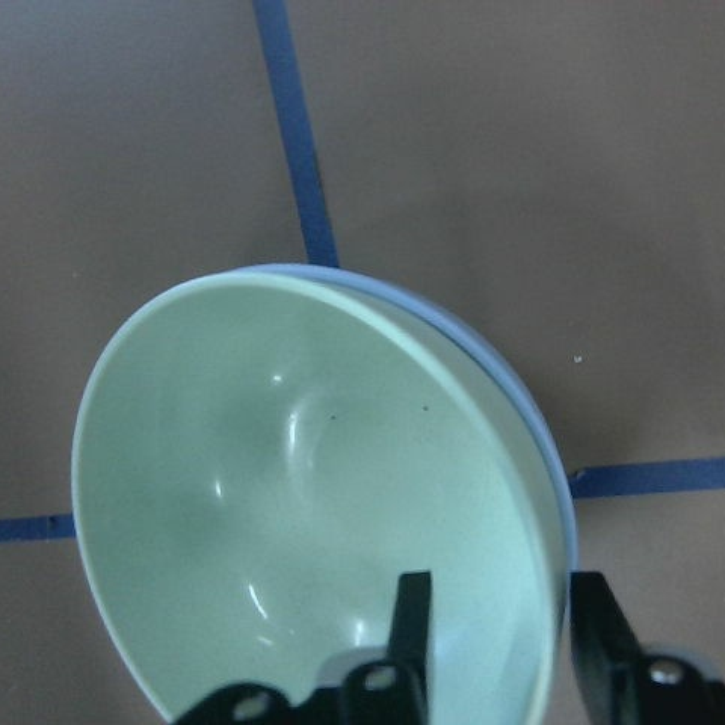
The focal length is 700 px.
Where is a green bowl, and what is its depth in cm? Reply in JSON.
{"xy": [289, 446], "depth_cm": 22.3}
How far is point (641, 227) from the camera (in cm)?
19.7
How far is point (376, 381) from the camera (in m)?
0.21
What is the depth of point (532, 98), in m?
0.20
